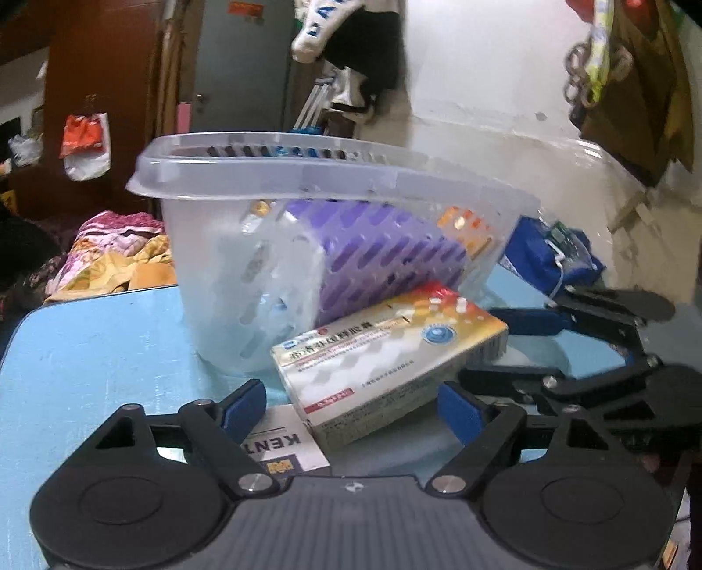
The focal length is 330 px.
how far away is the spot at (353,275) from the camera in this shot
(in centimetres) Around 18.6 cm.
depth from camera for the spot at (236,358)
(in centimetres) The camera is 18.6 cm from the spot at (236,358).
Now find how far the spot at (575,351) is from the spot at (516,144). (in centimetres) Around 76.3 cm.
